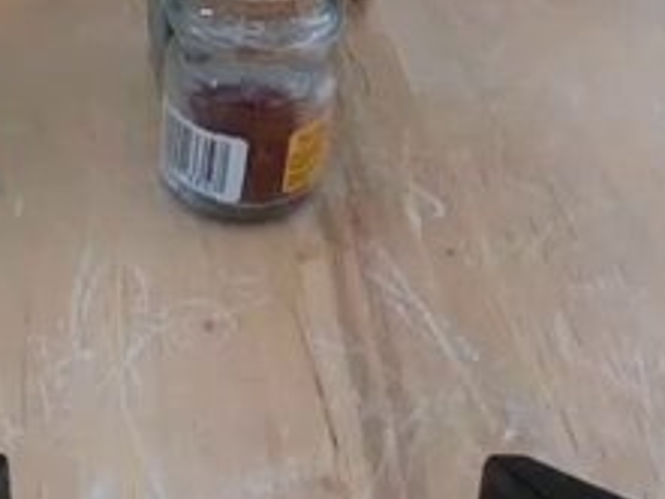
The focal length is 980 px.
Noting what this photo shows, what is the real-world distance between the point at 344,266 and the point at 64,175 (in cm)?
7.7

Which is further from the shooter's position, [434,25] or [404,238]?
[434,25]

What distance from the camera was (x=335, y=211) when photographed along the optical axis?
255 mm

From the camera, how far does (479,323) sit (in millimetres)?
233

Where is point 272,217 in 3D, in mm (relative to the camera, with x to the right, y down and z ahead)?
(-16, -8, 246)

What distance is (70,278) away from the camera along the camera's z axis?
224 millimetres

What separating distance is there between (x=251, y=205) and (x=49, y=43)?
10.4cm

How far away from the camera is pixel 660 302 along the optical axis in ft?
0.812

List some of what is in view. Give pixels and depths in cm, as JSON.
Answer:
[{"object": "jar", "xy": [242, 73], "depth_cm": 21.9}]

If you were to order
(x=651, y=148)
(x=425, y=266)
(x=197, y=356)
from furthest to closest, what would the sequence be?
1. (x=651, y=148)
2. (x=425, y=266)
3. (x=197, y=356)

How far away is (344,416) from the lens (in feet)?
0.676

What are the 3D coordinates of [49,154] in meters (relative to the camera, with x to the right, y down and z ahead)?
(-0.076, -0.026, 0.257)

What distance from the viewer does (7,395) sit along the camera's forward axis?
7.68 inches

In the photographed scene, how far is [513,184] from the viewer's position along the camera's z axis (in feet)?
0.898

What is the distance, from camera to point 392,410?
0.688 feet

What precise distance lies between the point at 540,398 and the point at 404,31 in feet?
0.487

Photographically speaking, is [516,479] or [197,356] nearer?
[516,479]

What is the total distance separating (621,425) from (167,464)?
9.6 cm
